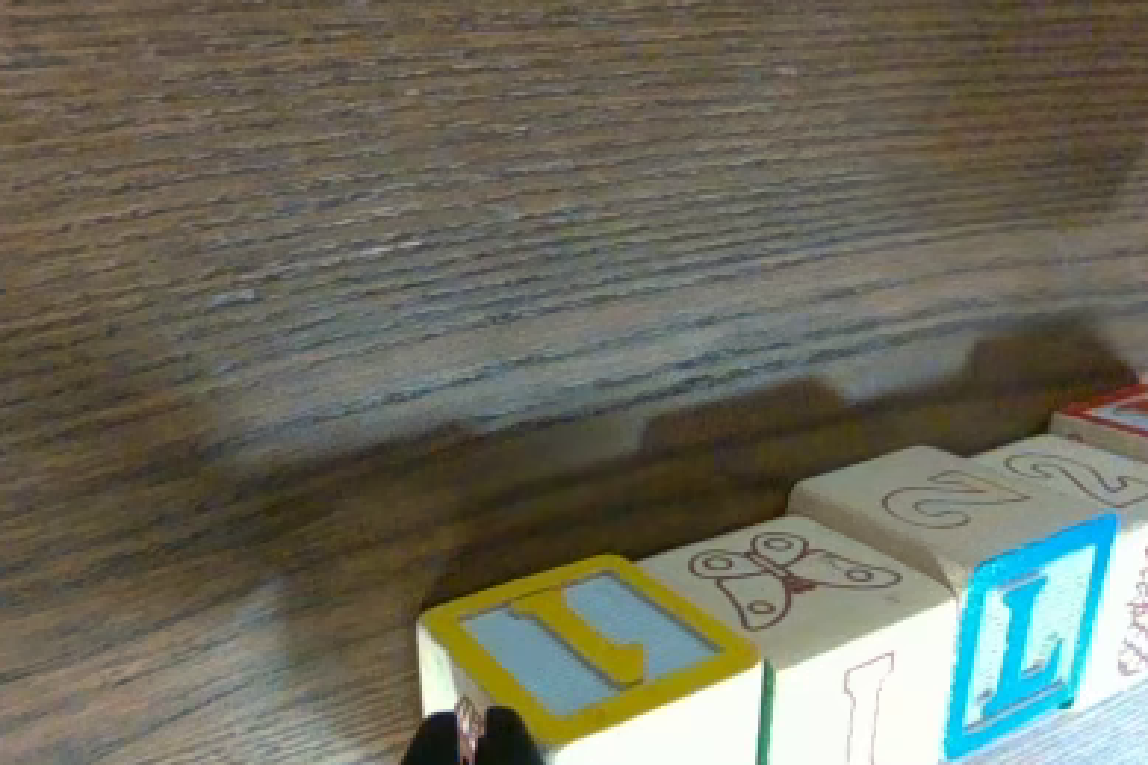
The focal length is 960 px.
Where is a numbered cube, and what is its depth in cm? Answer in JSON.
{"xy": [1004, 539], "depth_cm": 12.3}
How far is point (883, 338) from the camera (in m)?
0.143
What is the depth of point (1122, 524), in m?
0.131
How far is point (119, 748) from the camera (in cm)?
10.4
